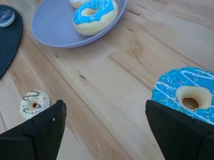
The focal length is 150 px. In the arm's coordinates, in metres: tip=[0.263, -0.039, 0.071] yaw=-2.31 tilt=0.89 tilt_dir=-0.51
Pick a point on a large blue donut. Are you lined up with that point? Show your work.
Large blue donut: pixel (191, 100)
Spot straight below the gripper: (119, 127)
Error right in the picture ≈ 0.086 m
Error up in the picture ≈ 0.026 m
Picture right, in the arm's axes = (cos(yaw), sin(yaw)) = (cos(-2.31), sin(-2.31)) = (-0.674, -0.739)
Picture up, in the arm's axes = (-sin(yaw), cos(yaw)) = (0.739, -0.674)
Move = error right · picture right + error up · picture up = 0.086 · (-0.674, -0.739) + 0.026 · (0.739, -0.674) = (-0.039, -0.081) m
New position = tip + move = (0.263, -0.039) + (-0.039, -0.081) = (0.224, -0.120) m
Length of the move = √((-0.039)² + (-0.081)²) = 0.090 m
Lined up (within 0.02 m)? 0.090 ≥ 0.02, so no
